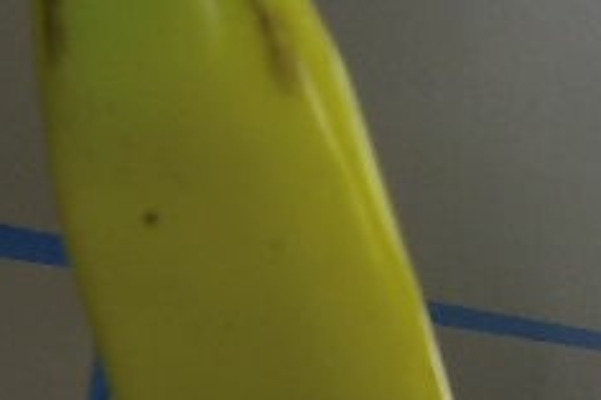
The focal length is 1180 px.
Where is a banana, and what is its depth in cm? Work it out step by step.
Location: (227, 225)
Edge pixels: (86, 306), (392, 218)
Size in the image = sqrt((392 - 86)^2 + (306 - 218)^2) = 318 px
Real size ≈ 3.6 cm
Distance = focal length * real size / size in the image = 1180 * 3.6 / 318 = 13.4 cm
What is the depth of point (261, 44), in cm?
12.7
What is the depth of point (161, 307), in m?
0.125
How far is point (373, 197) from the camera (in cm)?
13.5
